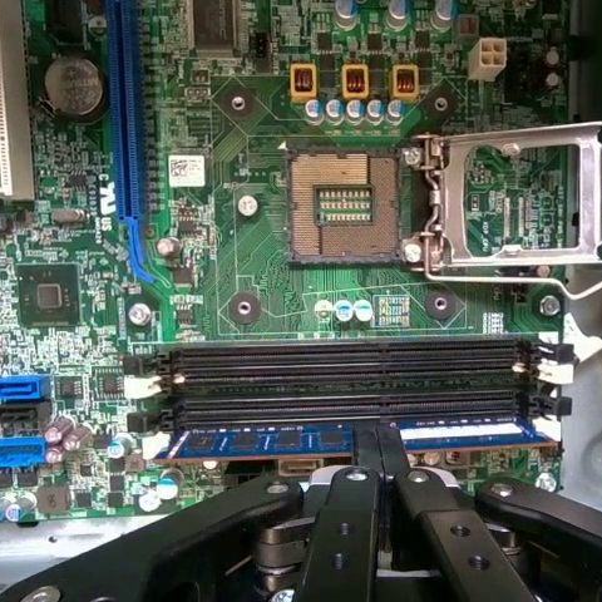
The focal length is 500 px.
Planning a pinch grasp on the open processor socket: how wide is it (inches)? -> roughly 1.6in
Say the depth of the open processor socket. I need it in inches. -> roughly 7.3in
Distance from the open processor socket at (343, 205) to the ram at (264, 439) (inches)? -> roughly 3.6in
